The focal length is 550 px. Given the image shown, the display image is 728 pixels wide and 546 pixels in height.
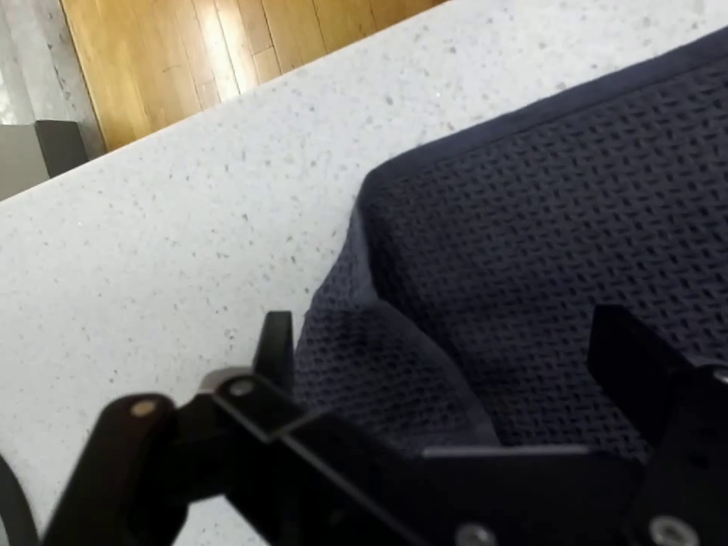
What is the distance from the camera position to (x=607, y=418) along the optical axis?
0.181 m

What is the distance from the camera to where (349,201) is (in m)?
0.207

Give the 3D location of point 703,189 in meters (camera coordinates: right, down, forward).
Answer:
(0.093, -0.023, 0.156)

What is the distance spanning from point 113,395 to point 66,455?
0.227 feet

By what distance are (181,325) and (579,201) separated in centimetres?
18.2

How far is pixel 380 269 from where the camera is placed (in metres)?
0.204

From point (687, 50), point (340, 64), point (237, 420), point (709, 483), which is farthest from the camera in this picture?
point (340, 64)

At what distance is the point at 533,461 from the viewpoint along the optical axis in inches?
3.63

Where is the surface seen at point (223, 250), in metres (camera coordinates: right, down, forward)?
(-0.062, -0.010, 0.239)

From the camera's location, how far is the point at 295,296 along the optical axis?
0.746 ft

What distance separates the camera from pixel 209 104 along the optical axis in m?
1.294

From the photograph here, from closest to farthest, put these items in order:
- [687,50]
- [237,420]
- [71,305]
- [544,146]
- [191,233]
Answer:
[237,420] → [687,50] → [544,146] → [191,233] → [71,305]

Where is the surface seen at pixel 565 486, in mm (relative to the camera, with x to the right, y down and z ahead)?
(31, 33, 87)

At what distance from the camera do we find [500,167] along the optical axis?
17.8 cm

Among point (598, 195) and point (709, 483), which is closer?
point (709, 483)

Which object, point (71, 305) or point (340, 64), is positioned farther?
point (71, 305)

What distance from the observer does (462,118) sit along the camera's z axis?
0.601ft

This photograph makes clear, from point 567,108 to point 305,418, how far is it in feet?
0.407

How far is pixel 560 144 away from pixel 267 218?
0.115 m

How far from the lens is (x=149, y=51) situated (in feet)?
4.387

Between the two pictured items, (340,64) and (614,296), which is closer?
(614,296)

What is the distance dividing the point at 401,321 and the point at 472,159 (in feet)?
0.187
